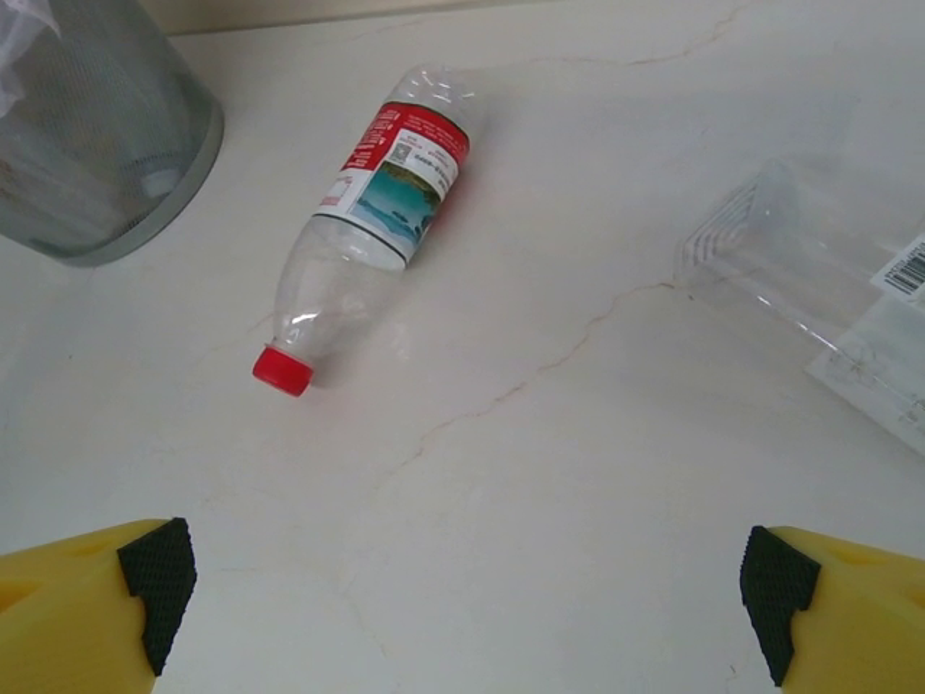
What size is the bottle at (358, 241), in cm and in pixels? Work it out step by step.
True size ≈ 23.1 cm
Endpoints: (272, 385), (459, 74)
Size in the image = √((459 - 272)² + (385 - 74)²) = 363 px
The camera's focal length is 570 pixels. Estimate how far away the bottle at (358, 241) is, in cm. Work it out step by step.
Depth = focal length · true size / size in the image = 570 · 23.1 / 363 = 36.3 cm
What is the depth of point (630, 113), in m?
0.36
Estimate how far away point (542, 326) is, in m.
0.32
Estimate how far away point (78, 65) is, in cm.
38.0
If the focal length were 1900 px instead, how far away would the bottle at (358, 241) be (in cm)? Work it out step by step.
Depth = focal length · true size / size in the image = 1900 · 23.1 / 363 = 120.9 cm
